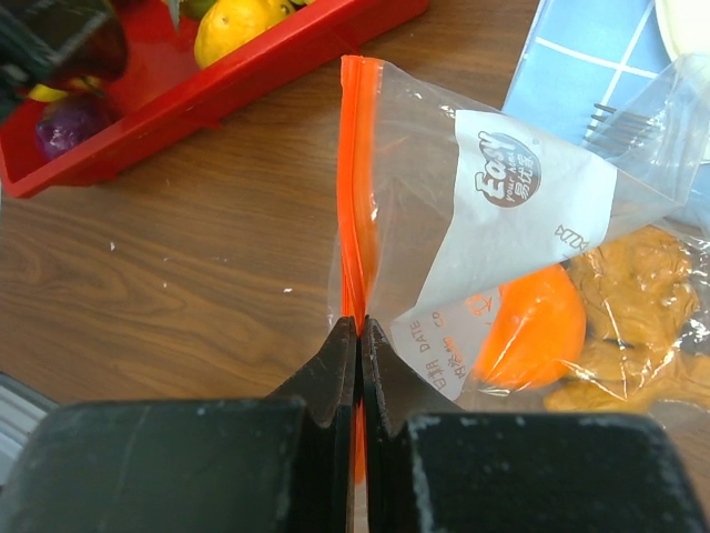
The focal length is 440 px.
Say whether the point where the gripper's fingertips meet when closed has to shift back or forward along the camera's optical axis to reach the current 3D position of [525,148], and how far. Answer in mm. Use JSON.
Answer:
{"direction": "forward", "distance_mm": 65}

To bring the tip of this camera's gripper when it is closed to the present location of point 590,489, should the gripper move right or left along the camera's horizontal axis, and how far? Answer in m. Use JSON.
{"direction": "right", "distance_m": 0.017}

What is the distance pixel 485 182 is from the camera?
20.7 centimetres

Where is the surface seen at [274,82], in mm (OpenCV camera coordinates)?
(-72, -153, 348)

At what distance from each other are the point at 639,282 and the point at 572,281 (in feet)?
0.119

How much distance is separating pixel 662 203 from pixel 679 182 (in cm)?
1.7

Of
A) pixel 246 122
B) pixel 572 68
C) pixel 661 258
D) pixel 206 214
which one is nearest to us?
pixel 661 258

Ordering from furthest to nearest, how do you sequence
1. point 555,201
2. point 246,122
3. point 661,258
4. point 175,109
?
point 246,122 > point 175,109 > point 661,258 > point 555,201

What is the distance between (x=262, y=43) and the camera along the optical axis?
278 millimetres

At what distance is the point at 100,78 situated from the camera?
1.026 feet

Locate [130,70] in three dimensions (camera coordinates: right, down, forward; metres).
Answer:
(-0.235, -0.204, 0.435)

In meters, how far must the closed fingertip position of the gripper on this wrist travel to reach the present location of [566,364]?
0.163

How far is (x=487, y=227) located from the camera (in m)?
0.210

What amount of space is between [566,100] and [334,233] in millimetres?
189

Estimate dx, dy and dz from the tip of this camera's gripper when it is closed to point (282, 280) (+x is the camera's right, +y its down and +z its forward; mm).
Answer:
(-70, -12, 232)

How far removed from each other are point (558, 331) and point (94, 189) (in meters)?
0.485

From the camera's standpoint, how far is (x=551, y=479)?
0.099 feet

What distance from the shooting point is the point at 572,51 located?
27.0cm

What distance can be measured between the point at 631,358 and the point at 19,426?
2.339 feet

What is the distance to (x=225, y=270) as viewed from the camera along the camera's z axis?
408 mm

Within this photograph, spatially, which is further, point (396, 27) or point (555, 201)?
point (396, 27)

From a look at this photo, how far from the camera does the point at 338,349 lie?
11.1 centimetres

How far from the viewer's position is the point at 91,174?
42.9 cm

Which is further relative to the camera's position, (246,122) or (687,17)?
(246,122)

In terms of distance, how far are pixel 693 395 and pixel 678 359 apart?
24 mm

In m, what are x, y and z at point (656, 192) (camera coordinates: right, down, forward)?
(0.170, -0.047, 0.250)

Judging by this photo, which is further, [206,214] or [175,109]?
[206,214]
